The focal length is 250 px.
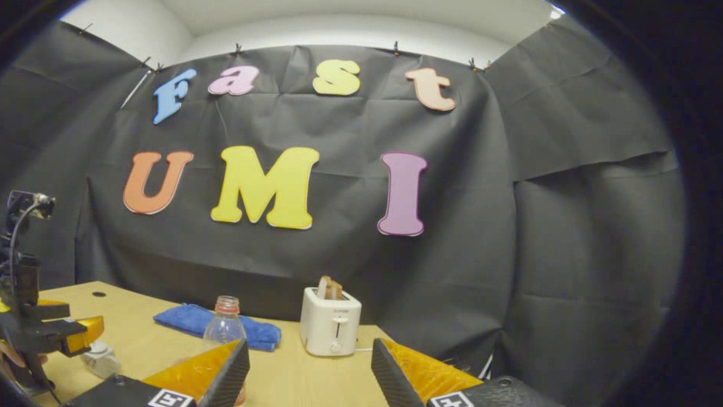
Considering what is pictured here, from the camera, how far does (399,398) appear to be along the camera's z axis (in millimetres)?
76

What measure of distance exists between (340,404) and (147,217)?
3.230 feet

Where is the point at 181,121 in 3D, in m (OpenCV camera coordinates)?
(-0.780, -0.461, 0.850)

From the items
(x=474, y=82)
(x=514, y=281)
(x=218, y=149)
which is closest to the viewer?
(x=514, y=281)

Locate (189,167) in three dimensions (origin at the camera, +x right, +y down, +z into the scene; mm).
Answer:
(-657, -184, 789)

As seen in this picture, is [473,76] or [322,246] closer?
[322,246]

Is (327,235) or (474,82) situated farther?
(474,82)

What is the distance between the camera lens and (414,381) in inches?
3.28

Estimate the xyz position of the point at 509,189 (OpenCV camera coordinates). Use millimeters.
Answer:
(552, -74, 795)

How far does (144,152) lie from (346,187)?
95.3 centimetres

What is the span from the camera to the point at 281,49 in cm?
100.9

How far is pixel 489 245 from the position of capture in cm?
74.7

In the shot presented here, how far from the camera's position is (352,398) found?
0.32 m

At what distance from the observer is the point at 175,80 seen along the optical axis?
937 mm

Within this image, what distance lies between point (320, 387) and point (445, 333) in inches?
19.72

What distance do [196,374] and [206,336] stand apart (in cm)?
22.0

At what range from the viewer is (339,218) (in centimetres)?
78.0

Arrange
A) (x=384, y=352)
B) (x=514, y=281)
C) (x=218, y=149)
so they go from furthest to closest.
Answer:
(x=218, y=149), (x=514, y=281), (x=384, y=352)

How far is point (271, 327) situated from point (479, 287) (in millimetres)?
668

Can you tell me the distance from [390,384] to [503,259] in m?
0.80

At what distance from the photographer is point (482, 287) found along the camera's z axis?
71.1 cm

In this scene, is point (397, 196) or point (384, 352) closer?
point (384, 352)

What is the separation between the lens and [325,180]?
2.661 feet
